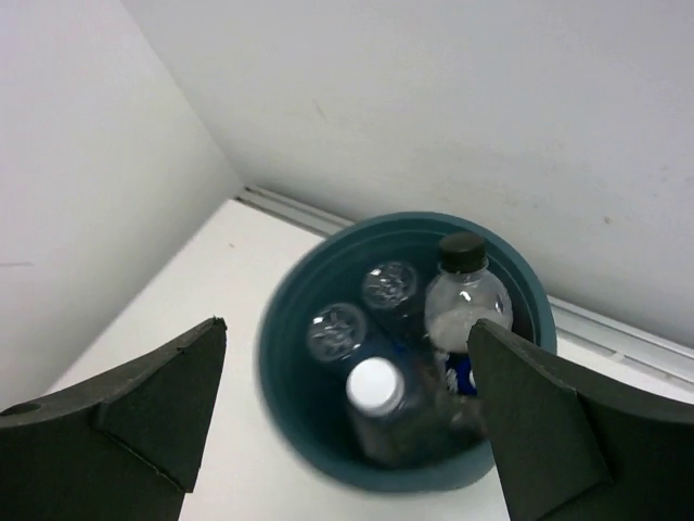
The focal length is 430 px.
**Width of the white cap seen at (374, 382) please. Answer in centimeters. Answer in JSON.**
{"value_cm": 4}

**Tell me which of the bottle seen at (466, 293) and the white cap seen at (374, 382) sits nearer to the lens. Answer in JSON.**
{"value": "bottle"}

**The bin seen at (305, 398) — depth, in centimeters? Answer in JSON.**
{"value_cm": 36}

